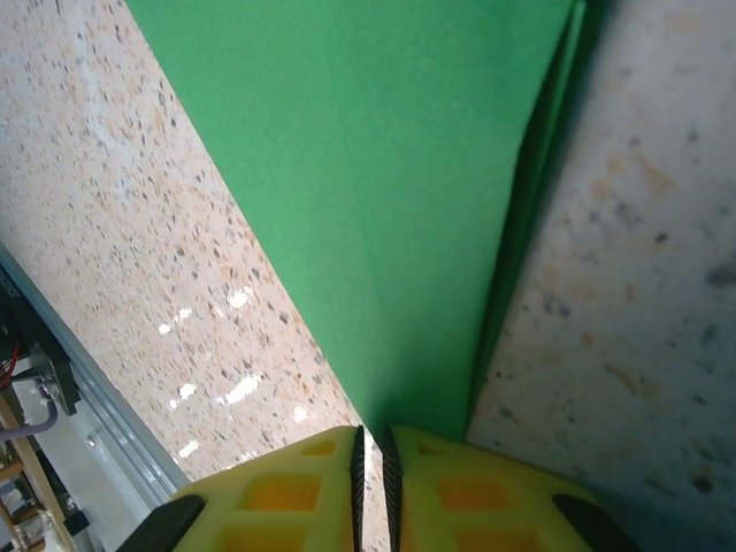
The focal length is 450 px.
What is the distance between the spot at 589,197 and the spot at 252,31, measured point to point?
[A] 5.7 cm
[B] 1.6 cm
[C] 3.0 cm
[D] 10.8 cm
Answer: A
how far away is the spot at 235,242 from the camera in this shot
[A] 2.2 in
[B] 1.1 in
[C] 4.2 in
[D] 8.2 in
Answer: C
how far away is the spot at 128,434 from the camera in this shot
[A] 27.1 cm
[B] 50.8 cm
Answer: A
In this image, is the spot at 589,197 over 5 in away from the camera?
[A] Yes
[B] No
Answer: B
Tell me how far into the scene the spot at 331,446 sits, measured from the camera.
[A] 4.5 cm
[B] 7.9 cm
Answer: B
